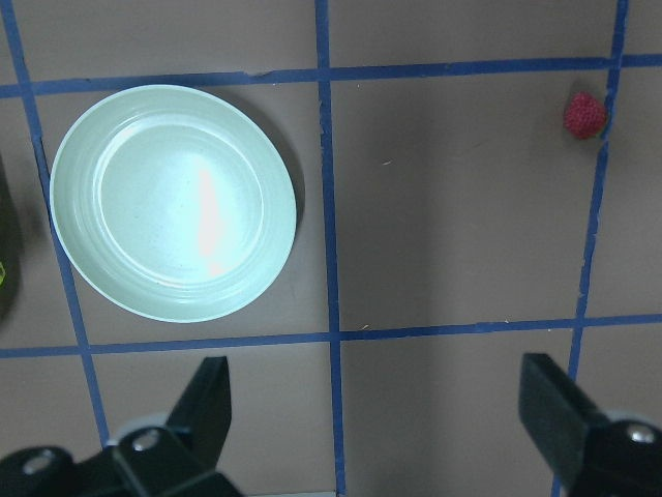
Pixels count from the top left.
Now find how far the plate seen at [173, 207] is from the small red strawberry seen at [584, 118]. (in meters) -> 0.347 meters.
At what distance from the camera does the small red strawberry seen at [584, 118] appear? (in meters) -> 0.385 meters.
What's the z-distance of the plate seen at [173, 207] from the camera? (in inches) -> 16.4 inches.
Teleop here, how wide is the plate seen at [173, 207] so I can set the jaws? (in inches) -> 7.8 inches.
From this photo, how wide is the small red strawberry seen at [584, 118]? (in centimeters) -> 3.1 centimeters.
